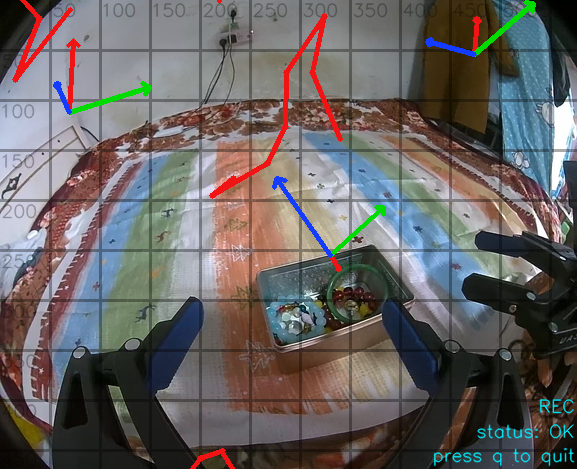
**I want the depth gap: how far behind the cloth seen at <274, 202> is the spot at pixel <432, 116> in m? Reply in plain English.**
That's about 0.517 m.

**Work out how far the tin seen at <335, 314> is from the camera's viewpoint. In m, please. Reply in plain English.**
The tin seen at <335, 314> sits about 0.238 m away.

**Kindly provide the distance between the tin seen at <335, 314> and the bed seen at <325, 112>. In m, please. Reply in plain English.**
0.990 m or so.

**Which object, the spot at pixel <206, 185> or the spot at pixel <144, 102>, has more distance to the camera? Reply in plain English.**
Farther: the spot at pixel <144, 102>

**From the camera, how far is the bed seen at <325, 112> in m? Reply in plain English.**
Depth: 0.938 m.

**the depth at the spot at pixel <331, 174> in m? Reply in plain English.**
Depth: 0.517 m.

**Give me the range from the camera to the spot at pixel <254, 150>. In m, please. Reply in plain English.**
Roughly 0.641 m.

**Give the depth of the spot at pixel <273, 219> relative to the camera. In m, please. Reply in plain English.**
It's roughly 0.393 m from the lens.

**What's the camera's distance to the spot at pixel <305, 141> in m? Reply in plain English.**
The spot at pixel <305, 141> sits about 0.702 m away.

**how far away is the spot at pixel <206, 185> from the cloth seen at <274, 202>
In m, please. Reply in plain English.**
Estimated: 0.185 m.

